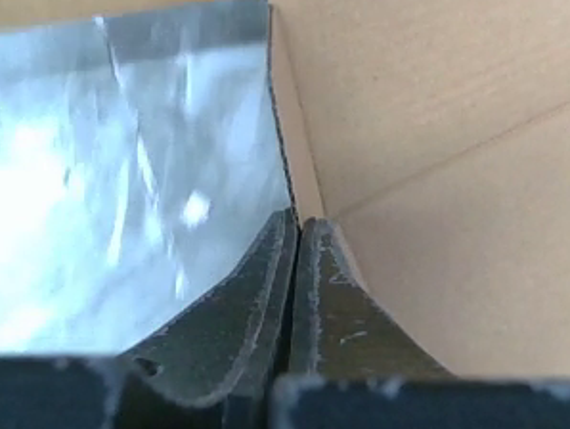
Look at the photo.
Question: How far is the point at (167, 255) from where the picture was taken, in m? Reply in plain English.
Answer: Looking through the camera, the point at (167, 255) is about 0.19 meters away.

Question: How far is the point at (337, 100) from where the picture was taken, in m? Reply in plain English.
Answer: Looking through the camera, the point at (337, 100) is about 0.18 meters away.

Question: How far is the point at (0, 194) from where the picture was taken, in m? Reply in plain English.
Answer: Looking through the camera, the point at (0, 194) is about 0.18 meters away.

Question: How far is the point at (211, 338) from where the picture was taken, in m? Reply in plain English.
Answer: Looking through the camera, the point at (211, 338) is about 0.09 meters away.

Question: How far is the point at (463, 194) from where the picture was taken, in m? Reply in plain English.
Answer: Looking through the camera, the point at (463, 194) is about 0.19 meters away.

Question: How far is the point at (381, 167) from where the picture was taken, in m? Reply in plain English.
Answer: Looking through the camera, the point at (381, 167) is about 0.19 meters away.

